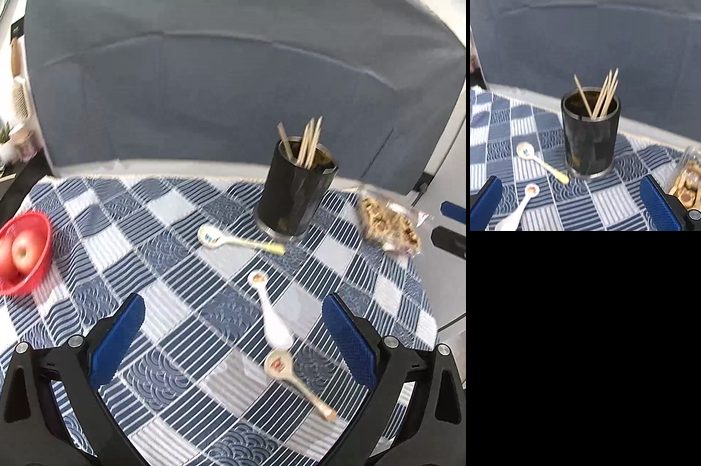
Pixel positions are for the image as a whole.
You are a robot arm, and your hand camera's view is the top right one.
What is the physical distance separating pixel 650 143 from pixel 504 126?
1.392ft

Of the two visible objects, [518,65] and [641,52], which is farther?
[518,65]

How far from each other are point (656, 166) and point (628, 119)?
0.550 ft

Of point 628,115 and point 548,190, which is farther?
point 628,115

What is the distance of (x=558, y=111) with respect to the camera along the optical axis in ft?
1.865

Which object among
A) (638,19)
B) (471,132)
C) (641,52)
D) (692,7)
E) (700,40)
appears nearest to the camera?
(692,7)

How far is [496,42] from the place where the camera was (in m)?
0.586

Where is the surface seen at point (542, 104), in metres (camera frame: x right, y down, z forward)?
(-0.145, -0.040, 0.609)

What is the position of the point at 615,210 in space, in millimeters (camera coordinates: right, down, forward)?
(62, 184, 318)

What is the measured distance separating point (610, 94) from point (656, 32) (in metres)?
0.178

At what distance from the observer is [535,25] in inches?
18.58

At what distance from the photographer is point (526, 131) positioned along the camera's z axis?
0.494 m

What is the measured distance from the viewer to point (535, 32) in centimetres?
48.8

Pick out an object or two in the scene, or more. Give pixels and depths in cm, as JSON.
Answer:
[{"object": "cup", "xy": [590, 141], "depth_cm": 31.2}, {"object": "white spoon", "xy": [516, 215], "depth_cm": 29.2}]

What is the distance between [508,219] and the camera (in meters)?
0.278

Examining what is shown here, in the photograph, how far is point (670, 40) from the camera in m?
0.339

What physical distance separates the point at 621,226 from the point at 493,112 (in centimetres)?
52.4

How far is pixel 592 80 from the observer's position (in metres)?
0.501
